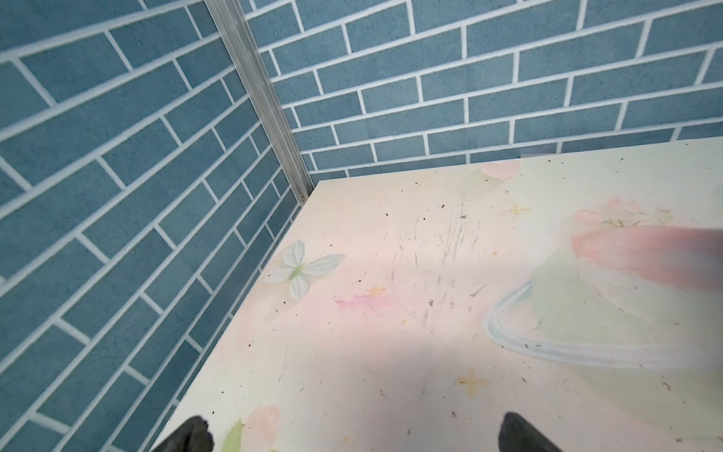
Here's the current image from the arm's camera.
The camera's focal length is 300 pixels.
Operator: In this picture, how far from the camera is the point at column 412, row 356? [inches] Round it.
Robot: about 10 in
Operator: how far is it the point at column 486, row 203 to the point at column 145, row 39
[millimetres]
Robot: about 447 mm
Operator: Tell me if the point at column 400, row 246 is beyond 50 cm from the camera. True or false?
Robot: false
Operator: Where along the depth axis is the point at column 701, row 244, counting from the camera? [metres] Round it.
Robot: about 0.27 m
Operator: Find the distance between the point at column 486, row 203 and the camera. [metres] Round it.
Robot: about 0.39 m
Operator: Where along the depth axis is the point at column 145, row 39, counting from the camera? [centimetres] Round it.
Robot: about 35 cm
